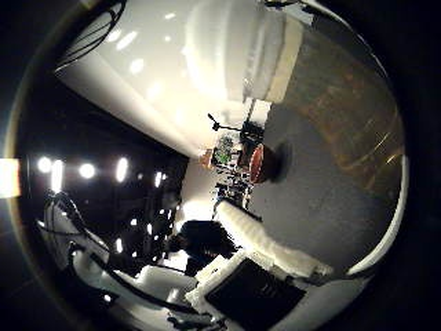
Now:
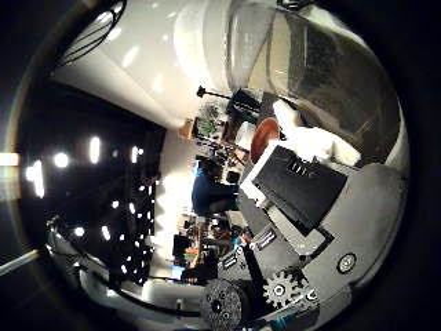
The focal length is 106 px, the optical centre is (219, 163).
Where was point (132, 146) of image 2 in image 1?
[156, 171]
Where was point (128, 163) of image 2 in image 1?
[151, 186]
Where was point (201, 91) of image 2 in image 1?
[216, 125]
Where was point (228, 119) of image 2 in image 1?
[242, 148]
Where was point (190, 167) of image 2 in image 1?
[211, 195]
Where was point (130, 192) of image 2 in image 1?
[150, 213]
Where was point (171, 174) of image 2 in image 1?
[192, 201]
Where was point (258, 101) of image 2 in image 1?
[266, 129]
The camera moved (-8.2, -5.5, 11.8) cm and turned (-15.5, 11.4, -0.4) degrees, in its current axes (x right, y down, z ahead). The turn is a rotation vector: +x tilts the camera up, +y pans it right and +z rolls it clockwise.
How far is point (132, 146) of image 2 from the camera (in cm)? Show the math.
In image 1: (156, 171)
Lens distortion: too large to triangulate
Depth by eye: about 343.5 cm
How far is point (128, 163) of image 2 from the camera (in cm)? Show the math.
In image 1: (151, 186)
Lens distortion: too large to triangulate
Depth by eye: about 332.5 cm
